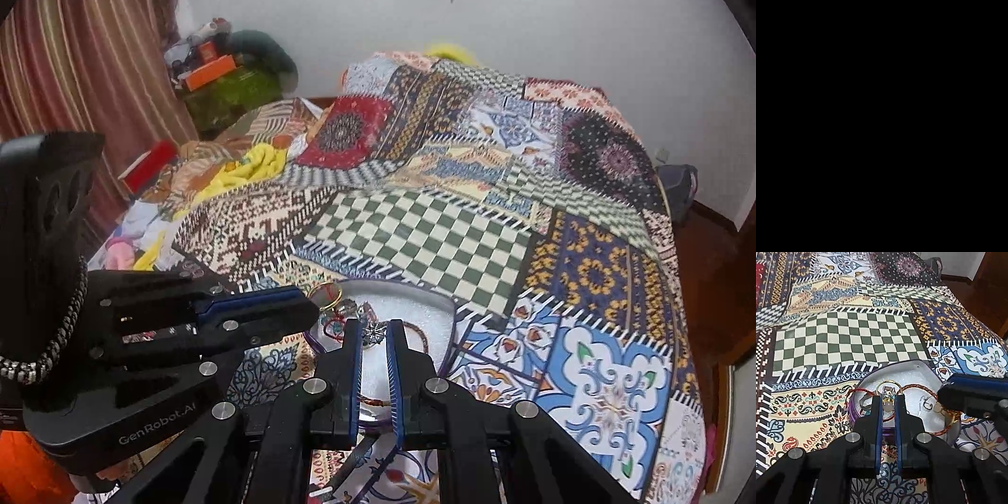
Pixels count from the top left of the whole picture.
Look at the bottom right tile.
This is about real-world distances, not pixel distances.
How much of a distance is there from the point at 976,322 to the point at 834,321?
0.953 feet

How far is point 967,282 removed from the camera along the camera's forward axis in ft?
6.286

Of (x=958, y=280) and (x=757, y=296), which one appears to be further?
(x=958, y=280)

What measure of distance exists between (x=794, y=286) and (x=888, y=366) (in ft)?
1.309

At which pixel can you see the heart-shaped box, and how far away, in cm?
[921,368], 19.9 cm

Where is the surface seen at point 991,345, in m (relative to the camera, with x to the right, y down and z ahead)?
(0.204, -0.056, 0.301)

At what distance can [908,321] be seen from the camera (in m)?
0.289

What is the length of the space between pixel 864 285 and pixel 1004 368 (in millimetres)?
358

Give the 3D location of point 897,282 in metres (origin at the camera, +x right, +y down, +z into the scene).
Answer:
(0.048, -0.301, 0.531)

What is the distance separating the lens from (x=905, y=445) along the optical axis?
8.2 centimetres

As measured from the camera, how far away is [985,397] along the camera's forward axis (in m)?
0.102

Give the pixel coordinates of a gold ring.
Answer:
(888, 390)

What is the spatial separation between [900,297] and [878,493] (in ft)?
1.069

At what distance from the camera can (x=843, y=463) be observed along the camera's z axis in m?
0.067

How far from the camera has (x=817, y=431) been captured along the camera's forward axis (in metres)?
0.172

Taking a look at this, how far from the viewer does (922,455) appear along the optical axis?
7.6cm

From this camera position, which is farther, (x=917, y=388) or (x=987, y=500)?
(x=917, y=388)

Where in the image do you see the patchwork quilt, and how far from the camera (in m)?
[847, 338], 0.238 m

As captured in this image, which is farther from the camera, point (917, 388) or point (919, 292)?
point (919, 292)

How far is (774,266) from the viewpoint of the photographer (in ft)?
1.311
